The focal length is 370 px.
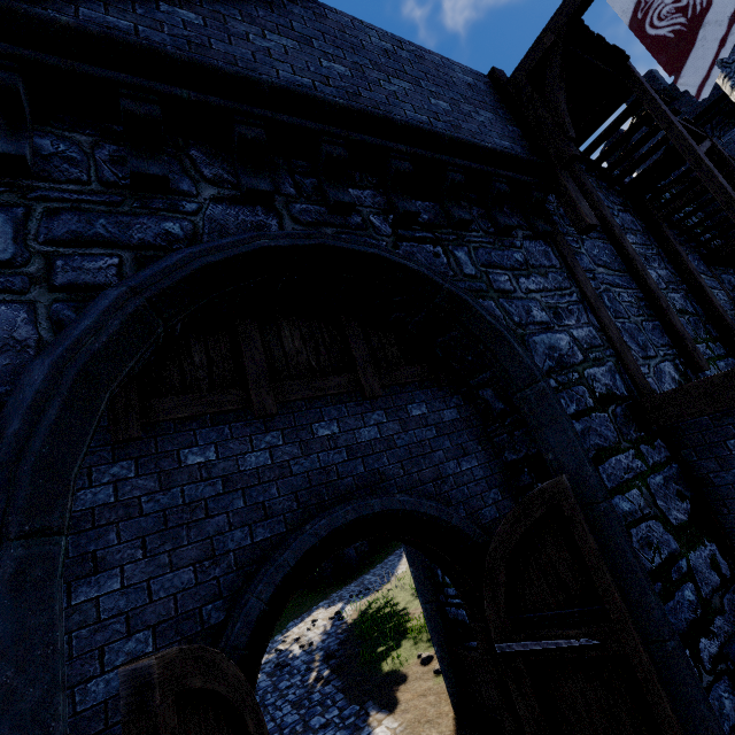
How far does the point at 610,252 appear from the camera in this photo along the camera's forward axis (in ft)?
24.9

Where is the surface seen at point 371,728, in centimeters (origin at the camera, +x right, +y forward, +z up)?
(7, 685, -673)

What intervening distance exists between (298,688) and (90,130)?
39.5 ft

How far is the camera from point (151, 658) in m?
1.92

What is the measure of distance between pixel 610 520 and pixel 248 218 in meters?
5.06

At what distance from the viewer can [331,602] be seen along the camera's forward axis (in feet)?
54.6

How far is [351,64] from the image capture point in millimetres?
5207

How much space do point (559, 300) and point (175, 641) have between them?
21.1 feet

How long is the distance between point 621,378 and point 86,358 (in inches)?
265

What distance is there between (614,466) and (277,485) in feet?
14.0

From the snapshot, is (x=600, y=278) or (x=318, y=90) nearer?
(x=318, y=90)

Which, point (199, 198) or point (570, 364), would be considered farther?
point (570, 364)

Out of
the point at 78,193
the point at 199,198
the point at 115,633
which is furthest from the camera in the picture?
the point at 199,198

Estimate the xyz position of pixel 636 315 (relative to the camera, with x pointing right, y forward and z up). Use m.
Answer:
(5.05, 6.89, 0.98)

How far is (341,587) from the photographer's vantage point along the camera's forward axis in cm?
1891

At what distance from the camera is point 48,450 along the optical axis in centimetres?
219

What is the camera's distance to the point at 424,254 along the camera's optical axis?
4902mm

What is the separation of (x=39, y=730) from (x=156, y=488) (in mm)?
1717

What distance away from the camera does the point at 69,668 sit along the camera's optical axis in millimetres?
2650

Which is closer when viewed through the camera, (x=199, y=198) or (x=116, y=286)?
(x=116, y=286)

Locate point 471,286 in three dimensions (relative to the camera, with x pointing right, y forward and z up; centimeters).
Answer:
(143, 506, 111)

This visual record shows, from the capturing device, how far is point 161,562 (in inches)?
123

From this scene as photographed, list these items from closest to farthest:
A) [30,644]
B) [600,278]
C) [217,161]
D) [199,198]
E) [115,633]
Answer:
[30,644] → [115,633] → [199,198] → [217,161] → [600,278]
